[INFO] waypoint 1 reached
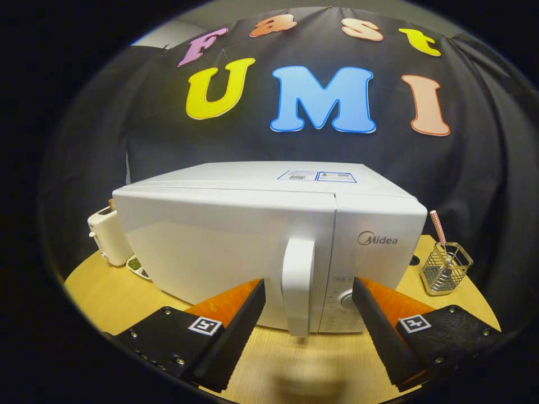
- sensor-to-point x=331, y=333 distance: 192 millimeters
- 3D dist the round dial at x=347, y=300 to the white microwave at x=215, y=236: 140 millimeters
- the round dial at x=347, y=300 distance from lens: 140 millimeters
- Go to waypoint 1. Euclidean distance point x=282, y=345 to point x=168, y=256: 203 millimeters
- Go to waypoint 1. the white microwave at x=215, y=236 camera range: 150 millimeters
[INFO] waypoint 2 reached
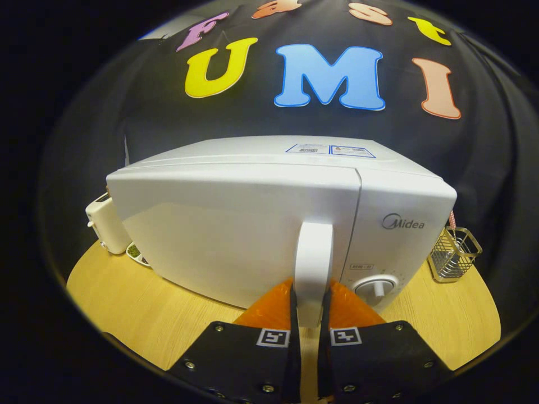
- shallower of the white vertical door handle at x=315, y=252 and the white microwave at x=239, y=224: The white vertical door handle
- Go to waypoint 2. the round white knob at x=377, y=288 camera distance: 111 millimeters
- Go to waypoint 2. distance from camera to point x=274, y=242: 123 millimeters
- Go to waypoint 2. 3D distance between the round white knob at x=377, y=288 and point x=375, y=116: 540 millimeters
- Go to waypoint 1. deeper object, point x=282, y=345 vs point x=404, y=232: Point x=282, y=345
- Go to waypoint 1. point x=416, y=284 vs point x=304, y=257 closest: Point x=304, y=257
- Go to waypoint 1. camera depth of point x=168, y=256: 193 millimeters
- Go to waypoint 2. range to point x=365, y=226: 97 millimeters
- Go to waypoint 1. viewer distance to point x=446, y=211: 403 millimeters
